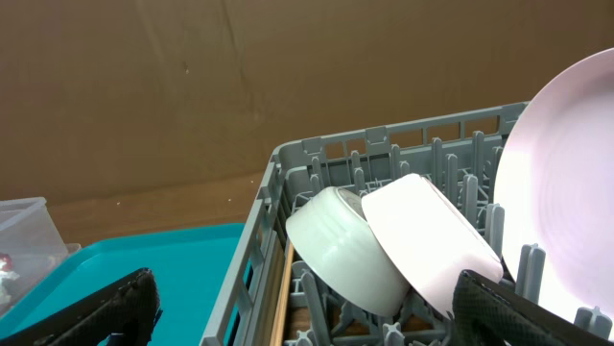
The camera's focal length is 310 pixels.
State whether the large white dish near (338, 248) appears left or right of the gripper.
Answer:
right
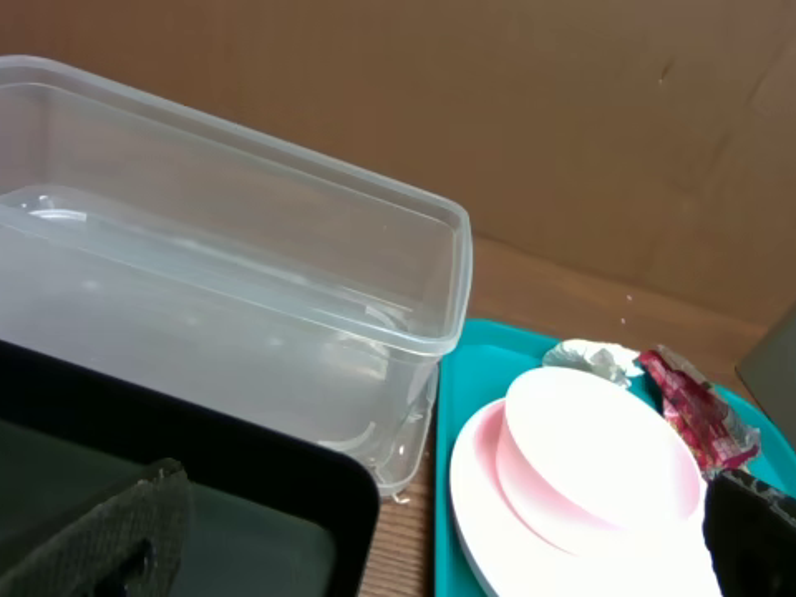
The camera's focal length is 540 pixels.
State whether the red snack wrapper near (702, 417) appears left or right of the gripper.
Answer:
right
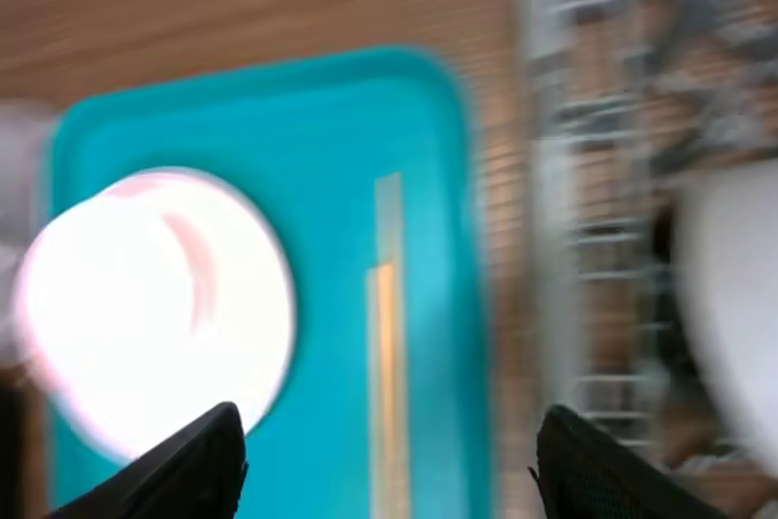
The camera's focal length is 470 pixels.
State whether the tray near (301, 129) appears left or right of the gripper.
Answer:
left
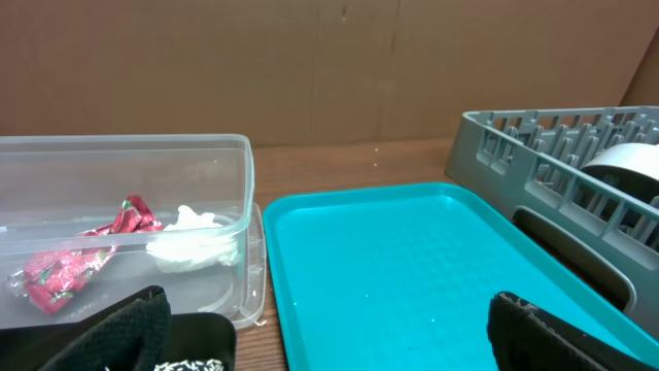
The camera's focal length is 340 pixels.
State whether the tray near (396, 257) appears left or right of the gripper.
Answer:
right
